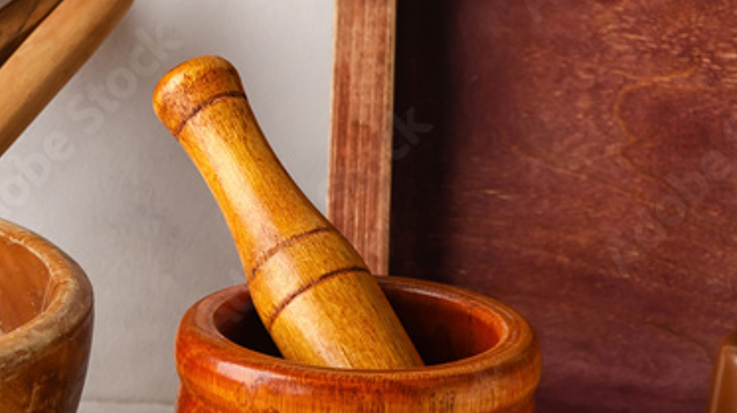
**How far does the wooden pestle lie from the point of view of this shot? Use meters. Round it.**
I'd say 0.77 meters.

